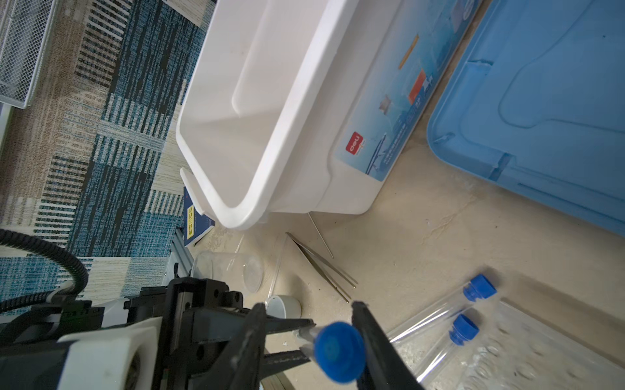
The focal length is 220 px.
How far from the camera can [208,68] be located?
275mm

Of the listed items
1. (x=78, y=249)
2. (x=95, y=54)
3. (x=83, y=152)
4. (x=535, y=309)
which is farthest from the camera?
(x=78, y=249)

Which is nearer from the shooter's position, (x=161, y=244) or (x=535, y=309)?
(x=535, y=309)

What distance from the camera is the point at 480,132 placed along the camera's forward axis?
19.9 cm

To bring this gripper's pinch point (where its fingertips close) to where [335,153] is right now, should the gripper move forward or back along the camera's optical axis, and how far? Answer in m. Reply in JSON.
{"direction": "forward", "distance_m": 0.075}

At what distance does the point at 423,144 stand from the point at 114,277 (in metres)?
0.888

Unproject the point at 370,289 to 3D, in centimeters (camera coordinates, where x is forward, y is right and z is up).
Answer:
(24.8, 7.0, -10.3)

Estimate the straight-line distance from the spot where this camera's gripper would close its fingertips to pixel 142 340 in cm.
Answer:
8.1

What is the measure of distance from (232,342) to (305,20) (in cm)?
35.6

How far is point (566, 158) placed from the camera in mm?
160

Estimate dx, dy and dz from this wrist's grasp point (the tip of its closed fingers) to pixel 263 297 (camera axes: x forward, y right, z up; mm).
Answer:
(278, -75, -116)

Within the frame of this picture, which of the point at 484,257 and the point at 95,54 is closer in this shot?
the point at 484,257

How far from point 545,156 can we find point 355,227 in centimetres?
17.6

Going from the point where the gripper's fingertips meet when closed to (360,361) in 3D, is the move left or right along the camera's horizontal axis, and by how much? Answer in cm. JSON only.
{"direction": "right", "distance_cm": 1.8}

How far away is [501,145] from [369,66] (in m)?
0.134

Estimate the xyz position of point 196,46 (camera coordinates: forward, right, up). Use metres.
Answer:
(0.638, -0.327, 0.396)

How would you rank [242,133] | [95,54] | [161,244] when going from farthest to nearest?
1. [161,244]
2. [95,54]
3. [242,133]

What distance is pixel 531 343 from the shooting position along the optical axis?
159mm

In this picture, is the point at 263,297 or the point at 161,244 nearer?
the point at 263,297

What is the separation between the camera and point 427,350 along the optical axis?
20.2 cm

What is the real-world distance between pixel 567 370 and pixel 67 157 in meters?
0.879

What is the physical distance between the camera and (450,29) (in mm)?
196

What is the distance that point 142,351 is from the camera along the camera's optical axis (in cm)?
10.7

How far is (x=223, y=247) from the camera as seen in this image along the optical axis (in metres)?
0.502

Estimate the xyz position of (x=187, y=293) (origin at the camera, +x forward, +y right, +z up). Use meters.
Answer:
(0.167, -0.092, -0.072)

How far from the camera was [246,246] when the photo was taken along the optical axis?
1.430 ft

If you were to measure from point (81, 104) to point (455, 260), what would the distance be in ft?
2.610
